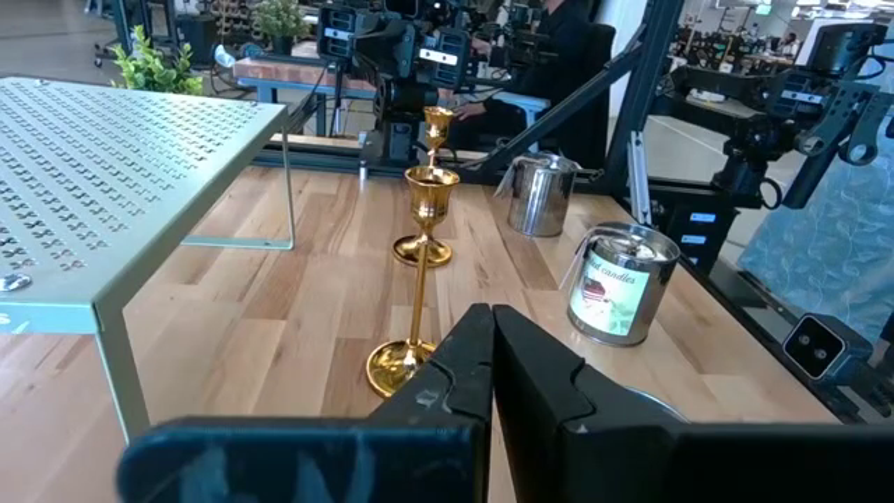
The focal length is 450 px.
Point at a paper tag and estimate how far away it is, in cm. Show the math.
Pixel: (606, 294)
Edge pixels: (577, 284), (637, 306)
Span in the image = √((637 - 577)² + (306 - 284)²) = 64 px
True span ≈ 5.5 cm
Distance = focal length × true span / span in the image = 450 × 5.5 / 64 = 38.7 cm
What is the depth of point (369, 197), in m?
0.646
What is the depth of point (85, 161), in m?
0.253
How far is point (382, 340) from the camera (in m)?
0.384
